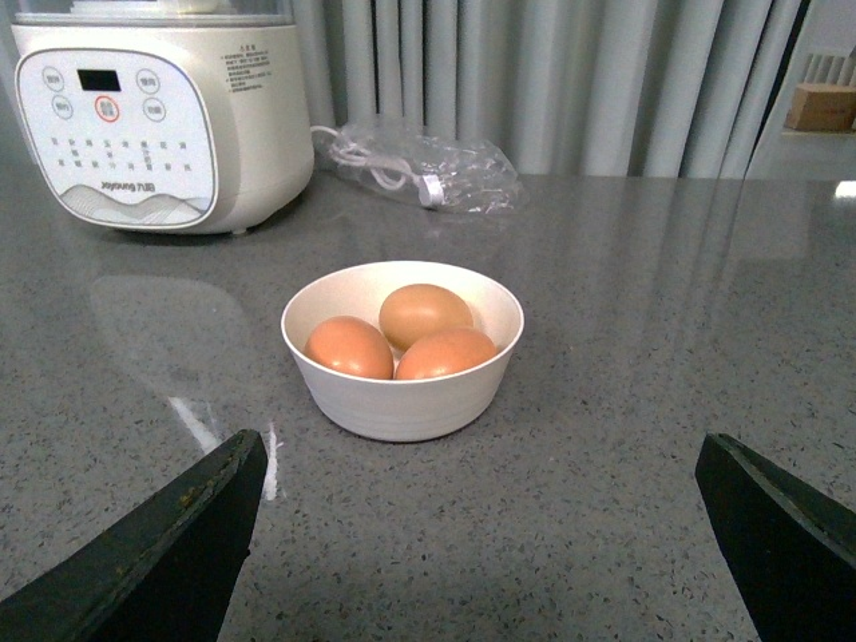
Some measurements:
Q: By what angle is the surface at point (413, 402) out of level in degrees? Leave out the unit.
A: 75
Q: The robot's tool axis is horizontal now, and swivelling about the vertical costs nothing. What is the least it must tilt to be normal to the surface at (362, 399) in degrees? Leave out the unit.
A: 15
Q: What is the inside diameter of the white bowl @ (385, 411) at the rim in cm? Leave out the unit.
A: 11.2
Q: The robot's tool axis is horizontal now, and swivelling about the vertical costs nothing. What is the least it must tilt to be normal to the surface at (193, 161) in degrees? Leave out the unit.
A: 0
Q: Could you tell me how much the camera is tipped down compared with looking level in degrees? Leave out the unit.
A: 30
